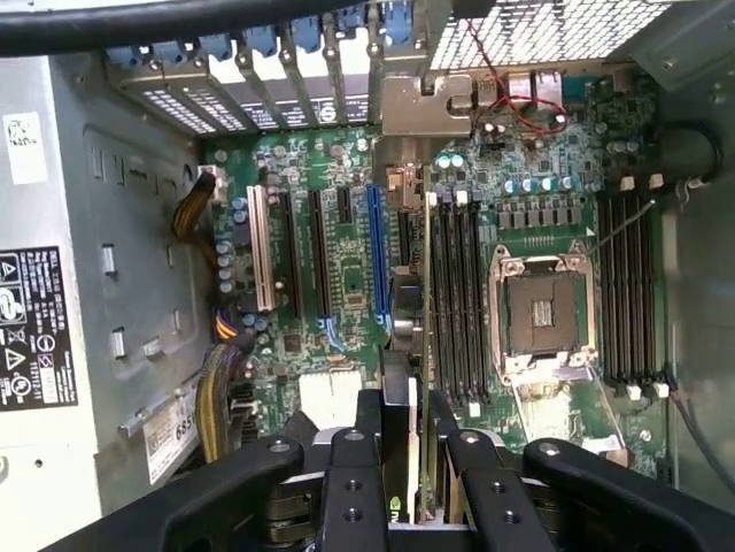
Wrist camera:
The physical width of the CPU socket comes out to 76 mm.
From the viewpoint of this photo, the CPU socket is 324 mm away.
